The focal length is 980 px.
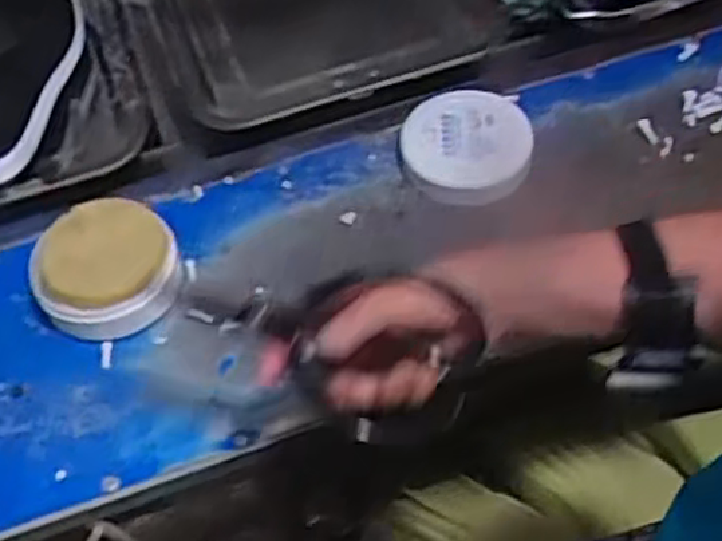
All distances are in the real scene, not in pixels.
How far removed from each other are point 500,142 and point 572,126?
0.066 meters

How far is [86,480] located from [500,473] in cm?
63.4

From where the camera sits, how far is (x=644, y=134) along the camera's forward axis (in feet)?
2.578

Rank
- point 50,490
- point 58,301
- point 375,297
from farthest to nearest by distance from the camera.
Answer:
point 58,301 → point 50,490 → point 375,297

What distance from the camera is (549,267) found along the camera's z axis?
52.2 cm

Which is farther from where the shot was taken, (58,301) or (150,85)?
(150,85)

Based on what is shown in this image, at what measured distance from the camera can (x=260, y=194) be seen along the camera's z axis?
0.790 meters

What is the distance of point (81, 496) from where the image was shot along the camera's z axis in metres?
0.627

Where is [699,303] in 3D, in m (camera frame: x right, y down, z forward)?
(0.172, 0.017, 0.489)

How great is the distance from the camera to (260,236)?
75.4 centimetres

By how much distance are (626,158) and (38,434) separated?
0.485 m

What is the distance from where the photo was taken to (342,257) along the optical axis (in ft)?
2.445

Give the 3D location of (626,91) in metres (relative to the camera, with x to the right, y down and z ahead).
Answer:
(0.222, -0.150, 0.811)

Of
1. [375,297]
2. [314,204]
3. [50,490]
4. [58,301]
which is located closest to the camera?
[375,297]

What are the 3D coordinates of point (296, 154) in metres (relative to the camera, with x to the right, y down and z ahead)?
(-0.052, -0.095, 0.798)

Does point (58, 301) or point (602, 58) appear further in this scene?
point (602, 58)

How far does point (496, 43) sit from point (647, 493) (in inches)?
23.99

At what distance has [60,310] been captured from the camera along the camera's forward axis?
2.297ft

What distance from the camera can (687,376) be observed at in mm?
519

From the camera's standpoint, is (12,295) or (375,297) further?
(12,295)

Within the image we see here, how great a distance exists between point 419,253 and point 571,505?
0.521 metres

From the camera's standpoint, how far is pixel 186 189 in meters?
0.795

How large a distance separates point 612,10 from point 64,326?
0.493m
